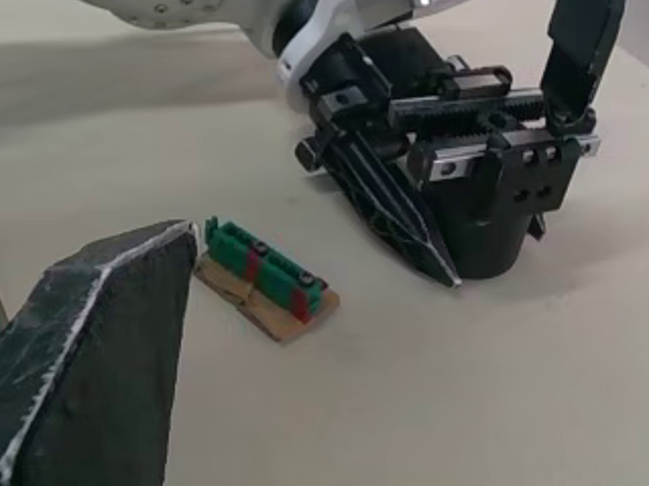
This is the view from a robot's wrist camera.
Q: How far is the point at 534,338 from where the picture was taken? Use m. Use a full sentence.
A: The point at 534,338 appears at a camera distance of 0.289 m.
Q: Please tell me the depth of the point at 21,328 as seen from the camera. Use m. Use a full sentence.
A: The camera is separated from the point at 21,328 by 0.073 m.
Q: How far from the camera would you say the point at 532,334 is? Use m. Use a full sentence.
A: Relative to the camera, the point at 532,334 sits at a depth of 0.290 m.
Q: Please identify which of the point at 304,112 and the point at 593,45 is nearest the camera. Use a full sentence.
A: Out of the point at 304,112 and the point at 593,45, closest to the camera is the point at 593,45.
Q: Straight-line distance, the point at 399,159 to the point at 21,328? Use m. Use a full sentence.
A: The segment joining the point at 399,159 and the point at 21,328 has a length of 0.247 m.
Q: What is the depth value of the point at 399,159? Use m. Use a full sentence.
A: The camera sees the point at 399,159 at a depth of 0.311 m.
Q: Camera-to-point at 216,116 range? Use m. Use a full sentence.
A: The distance from the camera to the point at 216,116 is 0.357 m.
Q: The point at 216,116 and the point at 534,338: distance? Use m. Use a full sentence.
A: From the point at 216,116 to the point at 534,338 it is 0.168 m.
